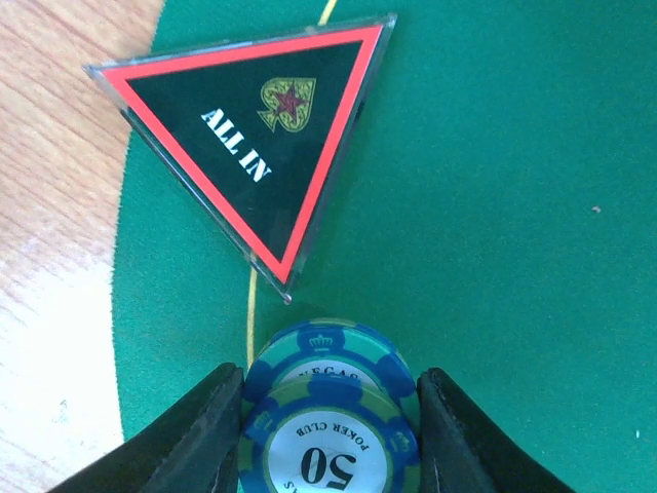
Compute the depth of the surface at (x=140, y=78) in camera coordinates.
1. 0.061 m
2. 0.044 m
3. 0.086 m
3
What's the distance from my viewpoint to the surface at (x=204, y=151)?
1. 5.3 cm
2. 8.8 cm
2
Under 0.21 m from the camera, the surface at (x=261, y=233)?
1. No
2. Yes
2
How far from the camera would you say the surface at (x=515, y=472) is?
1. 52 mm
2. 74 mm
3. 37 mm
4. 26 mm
1
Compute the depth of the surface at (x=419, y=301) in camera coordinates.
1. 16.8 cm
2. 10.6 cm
2
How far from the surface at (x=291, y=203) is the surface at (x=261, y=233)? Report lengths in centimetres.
1.0 cm
